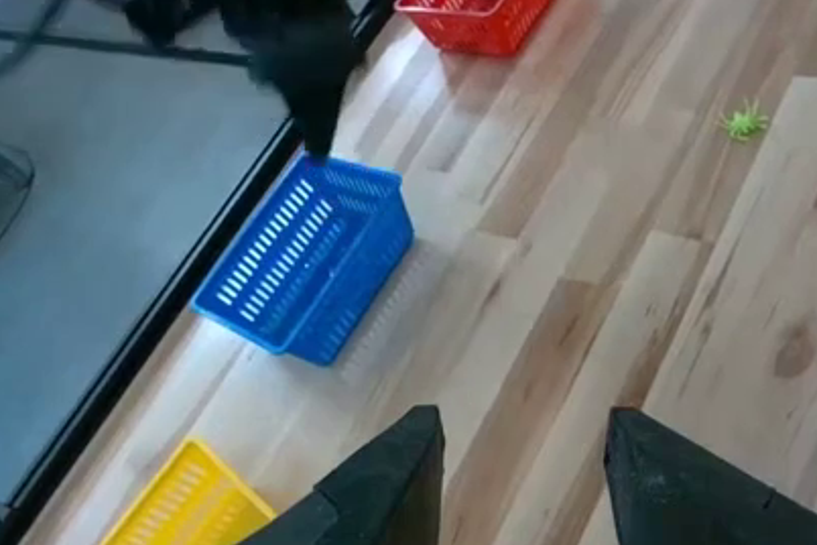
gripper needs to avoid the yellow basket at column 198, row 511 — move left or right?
right
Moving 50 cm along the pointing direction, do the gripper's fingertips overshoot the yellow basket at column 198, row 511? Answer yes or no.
yes
